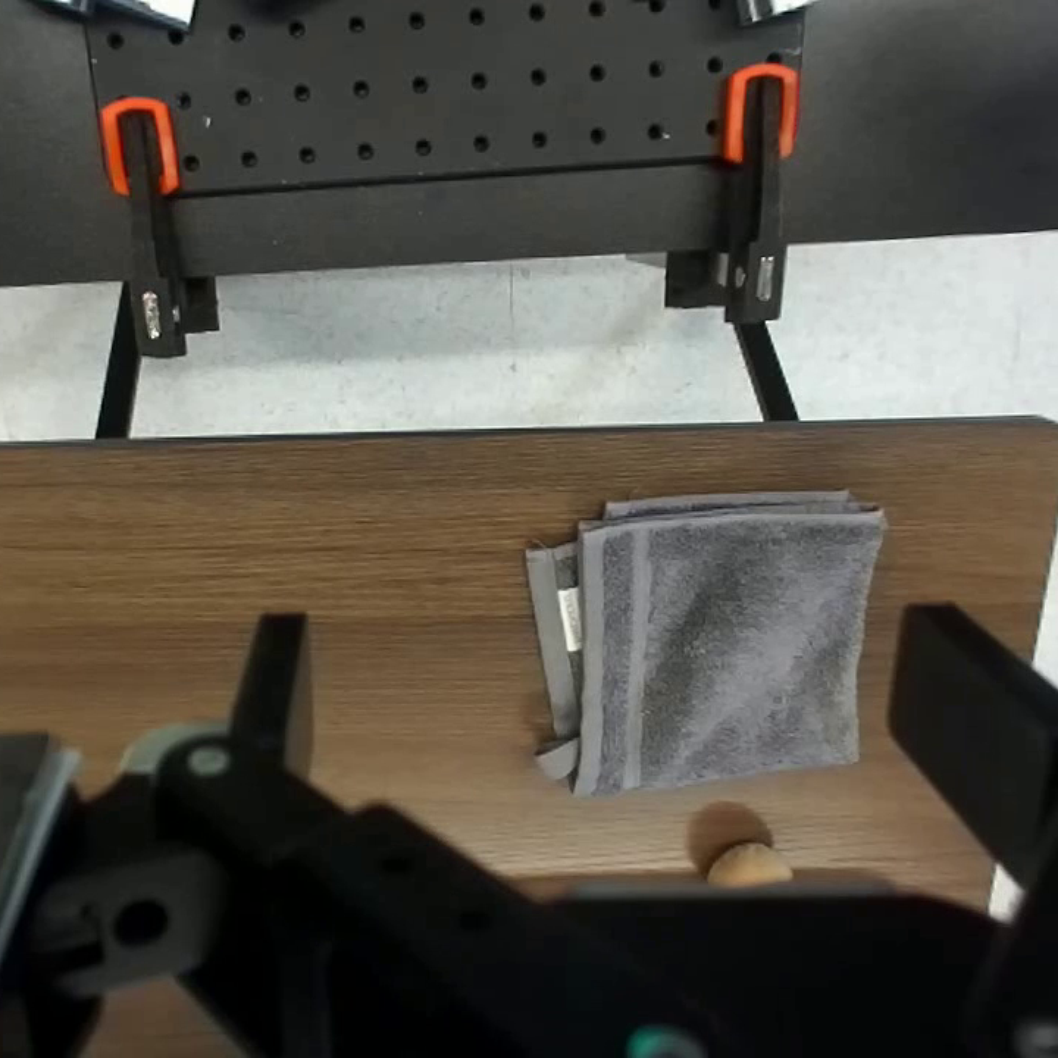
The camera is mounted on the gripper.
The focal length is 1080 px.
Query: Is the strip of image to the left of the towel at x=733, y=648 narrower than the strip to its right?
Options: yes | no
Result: no
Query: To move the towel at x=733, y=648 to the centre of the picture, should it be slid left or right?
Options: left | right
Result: left
